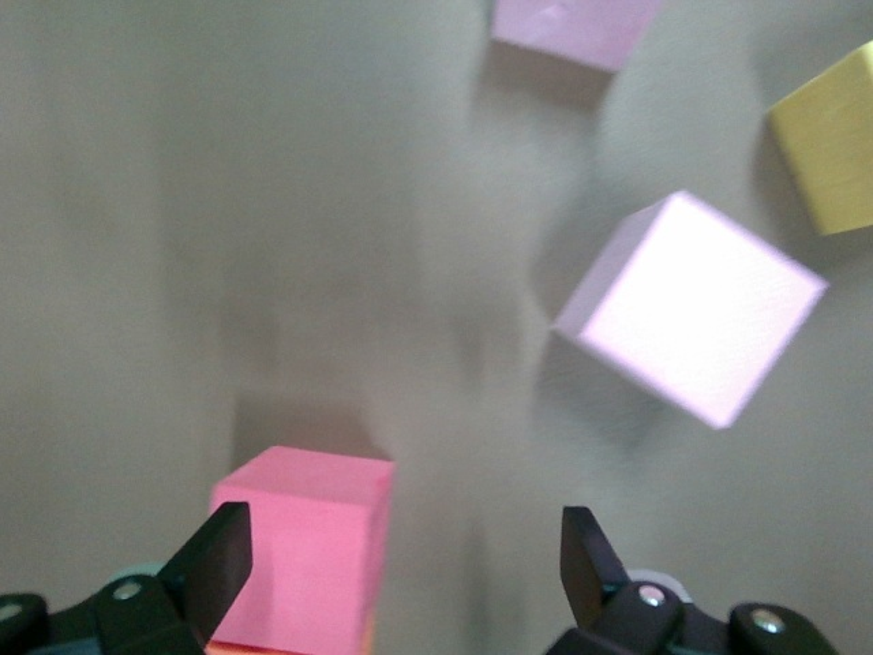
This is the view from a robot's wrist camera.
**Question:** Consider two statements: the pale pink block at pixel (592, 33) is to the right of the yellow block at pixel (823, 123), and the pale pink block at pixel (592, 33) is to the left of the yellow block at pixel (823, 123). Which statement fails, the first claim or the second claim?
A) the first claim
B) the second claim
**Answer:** A) the first claim

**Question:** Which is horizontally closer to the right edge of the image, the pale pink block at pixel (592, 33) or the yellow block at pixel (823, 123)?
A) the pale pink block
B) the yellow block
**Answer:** B) the yellow block

